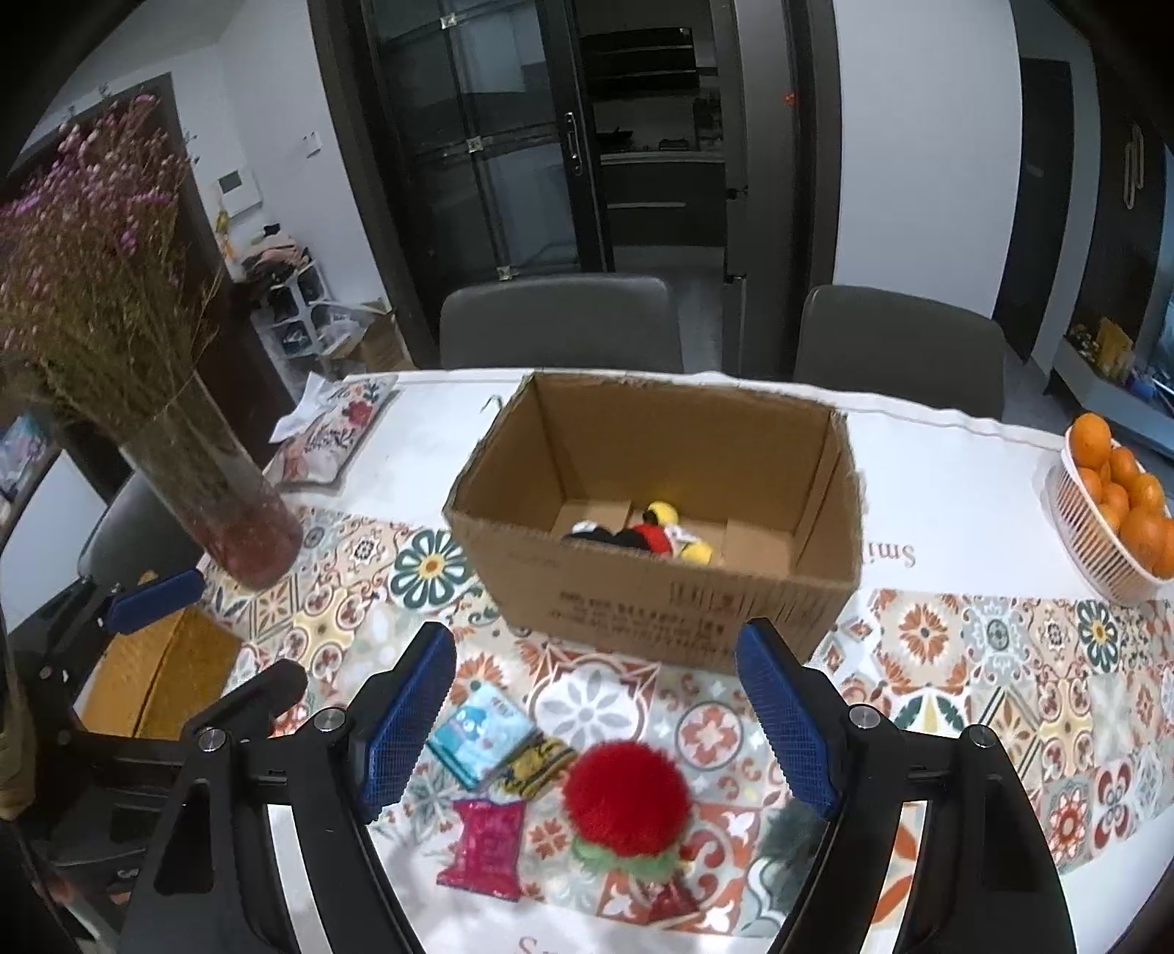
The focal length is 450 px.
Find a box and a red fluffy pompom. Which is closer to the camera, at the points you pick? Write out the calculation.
Box: at (756, 472), depth ≈ 34.0 cm
Red fluffy pompom: at (625, 796), depth ≈ 21.3 cm
Depths: 21.3 < 34.0
Answer: red fluffy pompom
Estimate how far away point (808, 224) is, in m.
1.03
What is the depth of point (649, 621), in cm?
27.2
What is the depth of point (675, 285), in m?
2.53
